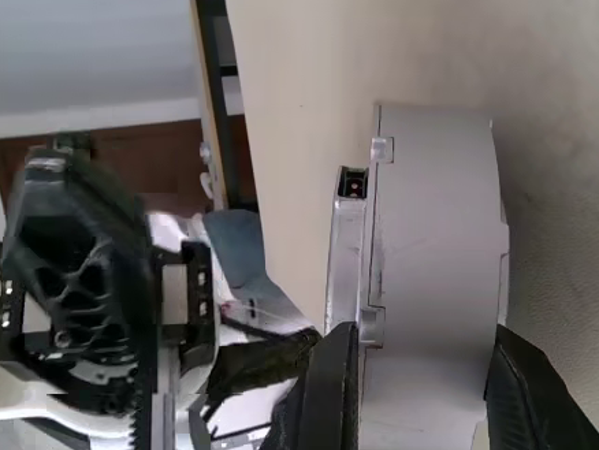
From where this photo was taken, how far away is the surface at column 360, row 337, in cm? Number only.
8.8
From where this photo was taken, how far away is the surface at column 114, row 266, in cm? Number only.
12.9
From where this photo was taken, how far away is the surface at column 353, row 82, in cm? Number only.
26.9
From where this photo was taken, how far away is the surface at column 454, row 272, in cm? Number only.
8.7
From where this photo was taken, how far away is the surface at column 401, row 439, in cm? Number only.
9.5
